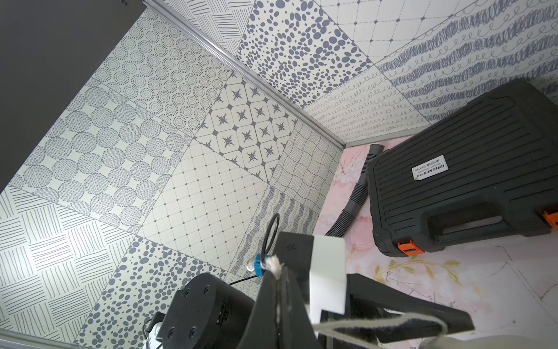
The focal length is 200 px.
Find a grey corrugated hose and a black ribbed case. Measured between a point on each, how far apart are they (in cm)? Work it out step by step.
Grey corrugated hose: at (353, 208), depth ≈ 66.9 cm
Black ribbed case: at (468, 181), depth ≈ 38.5 cm
Difference in the image plane ≈ 15.4 cm
Depth difference = 66.9 - 38.5 = 28.4 cm
Straight-line distance = sqrt(difference in the image plane^2 + depth difference^2) = sqrt(15.4^2 + 28.4^2) = 32.3 cm
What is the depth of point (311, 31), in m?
0.532
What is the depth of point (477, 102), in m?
0.437
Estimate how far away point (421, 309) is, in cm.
14.4
